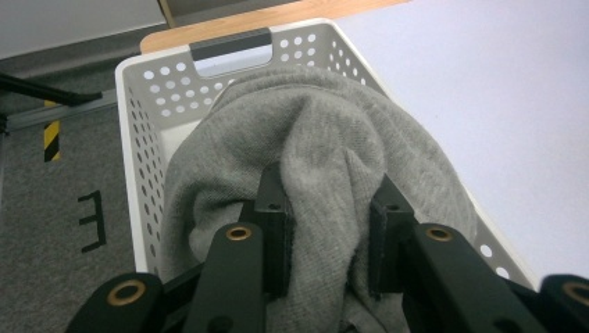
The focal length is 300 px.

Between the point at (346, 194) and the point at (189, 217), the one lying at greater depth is the point at (189, 217).
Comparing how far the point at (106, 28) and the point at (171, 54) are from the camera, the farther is the point at (106, 28).
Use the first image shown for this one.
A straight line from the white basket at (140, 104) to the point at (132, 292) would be 10.3 inches long.
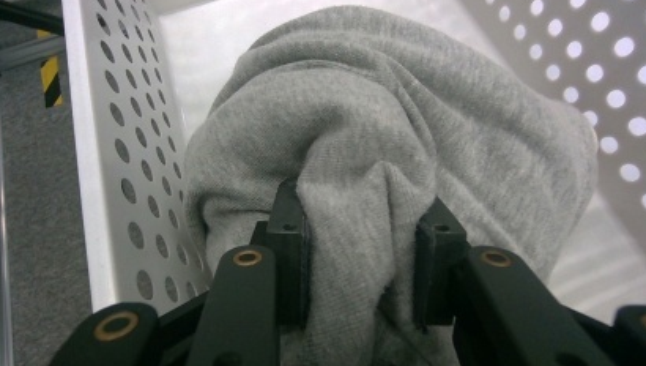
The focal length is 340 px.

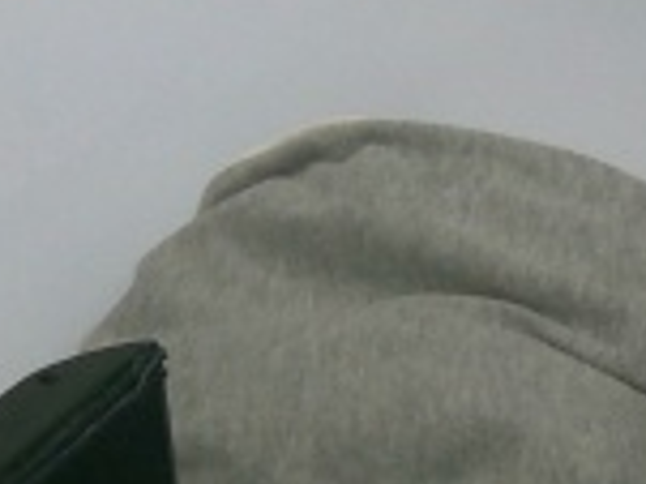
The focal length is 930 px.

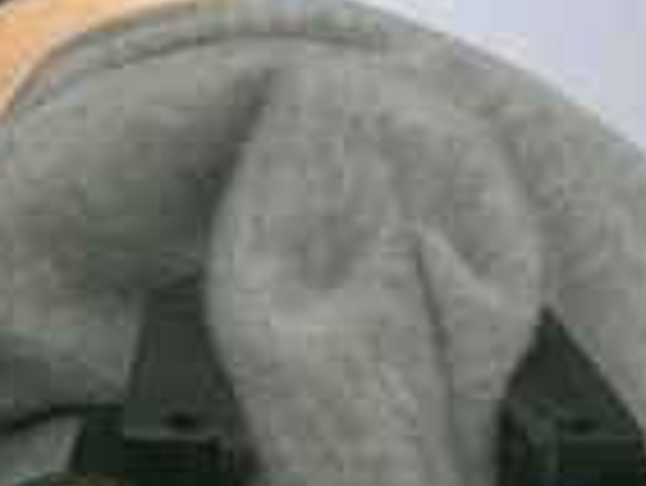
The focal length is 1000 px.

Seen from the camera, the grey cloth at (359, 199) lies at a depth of 3.7 inches.
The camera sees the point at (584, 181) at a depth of 4.8 inches.
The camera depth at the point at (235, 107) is 4.1 inches.
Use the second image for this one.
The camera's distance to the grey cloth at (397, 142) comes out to 3.3 inches.
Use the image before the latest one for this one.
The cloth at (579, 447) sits 5.3 inches from the camera.
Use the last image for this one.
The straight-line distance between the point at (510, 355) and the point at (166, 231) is 1.6 inches.
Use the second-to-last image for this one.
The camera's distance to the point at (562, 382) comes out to 5.9 inches.
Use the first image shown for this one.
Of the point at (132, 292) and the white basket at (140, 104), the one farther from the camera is the white basket at (140, 104).
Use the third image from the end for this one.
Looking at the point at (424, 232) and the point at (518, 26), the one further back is the point at (518, 26).
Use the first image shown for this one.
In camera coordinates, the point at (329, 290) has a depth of 3.1 inches.
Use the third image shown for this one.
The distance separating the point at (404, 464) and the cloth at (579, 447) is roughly 1.1 inches.
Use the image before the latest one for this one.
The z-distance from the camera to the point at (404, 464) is 5.8 inches.
